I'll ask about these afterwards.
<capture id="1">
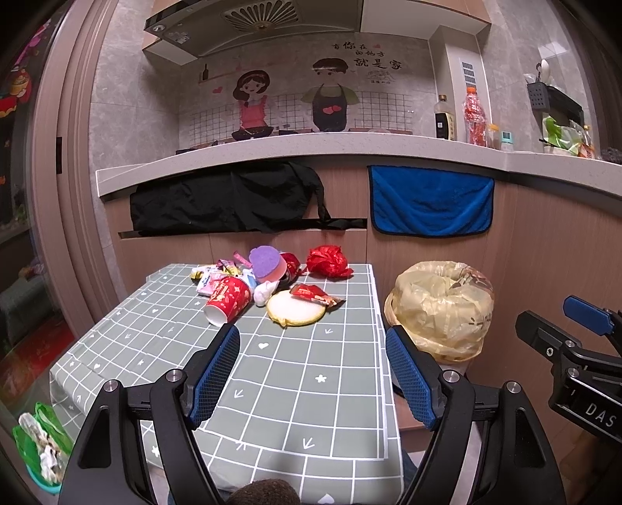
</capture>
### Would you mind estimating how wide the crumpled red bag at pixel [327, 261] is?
roughly 92 mm

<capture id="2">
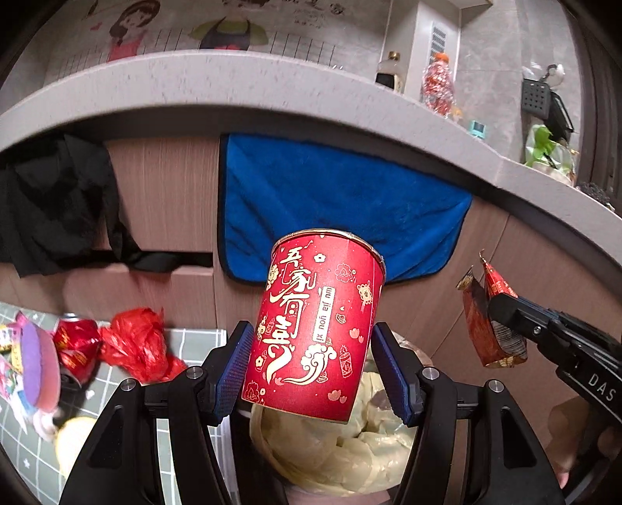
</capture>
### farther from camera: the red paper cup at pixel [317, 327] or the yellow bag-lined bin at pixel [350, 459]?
the yellow bag-lined bin

